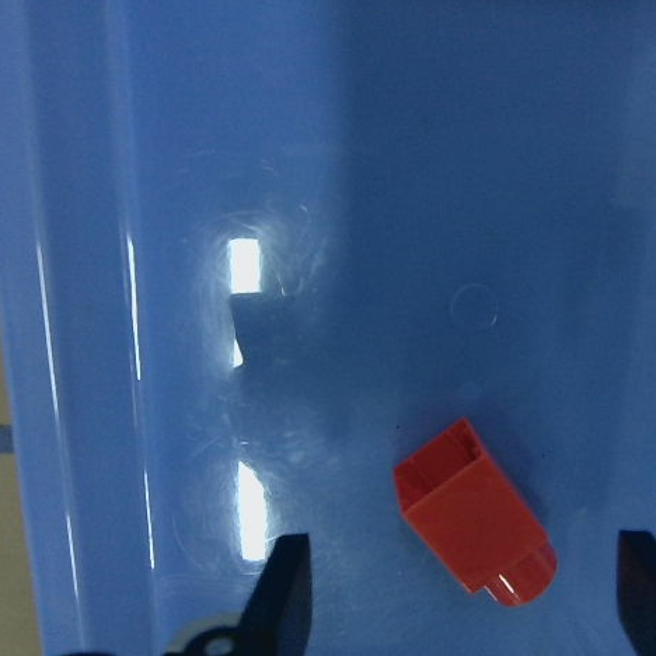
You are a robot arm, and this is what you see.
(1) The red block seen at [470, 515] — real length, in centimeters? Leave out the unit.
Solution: 5.9
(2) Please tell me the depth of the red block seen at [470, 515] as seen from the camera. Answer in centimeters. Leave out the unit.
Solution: 19.7
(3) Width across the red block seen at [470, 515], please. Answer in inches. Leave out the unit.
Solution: 1.2
